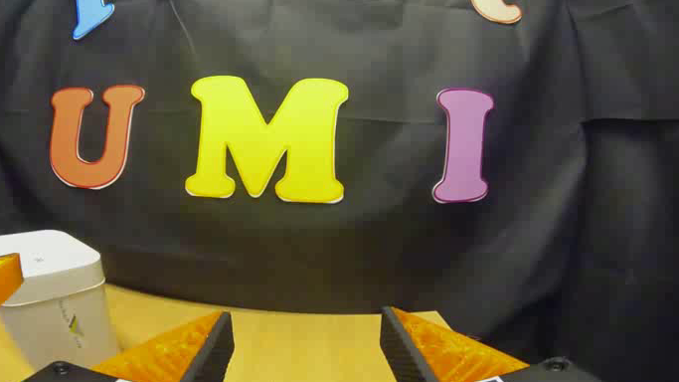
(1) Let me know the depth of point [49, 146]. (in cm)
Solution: Roughly 61.5 centimetres.
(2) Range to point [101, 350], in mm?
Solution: 332 millimetres from the camera.
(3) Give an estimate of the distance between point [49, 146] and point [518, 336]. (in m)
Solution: About 1.529 metres, straight-line.
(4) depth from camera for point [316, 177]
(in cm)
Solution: It's roughly 69.1 centimetres from the lens.
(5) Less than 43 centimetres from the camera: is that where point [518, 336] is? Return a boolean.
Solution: false
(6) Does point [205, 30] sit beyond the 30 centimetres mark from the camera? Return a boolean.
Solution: true
